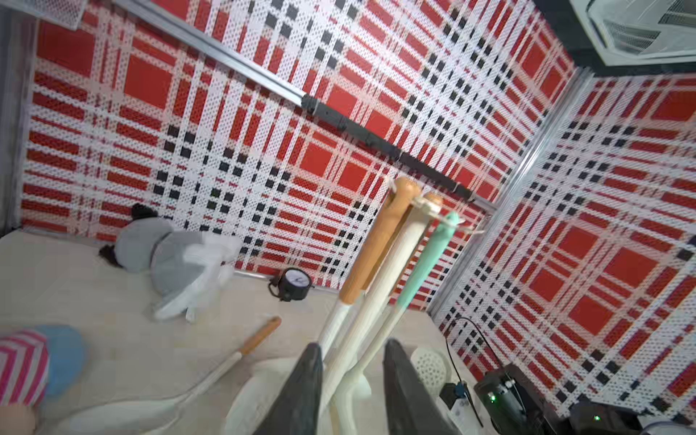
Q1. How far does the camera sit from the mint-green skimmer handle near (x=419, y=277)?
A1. 10.0 inches

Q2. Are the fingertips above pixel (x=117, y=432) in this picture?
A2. yes

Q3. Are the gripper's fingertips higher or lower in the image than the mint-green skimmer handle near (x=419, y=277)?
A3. lower

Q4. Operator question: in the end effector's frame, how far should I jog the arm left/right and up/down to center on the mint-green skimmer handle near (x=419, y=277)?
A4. 2.8 inches right; 3.2 inches down

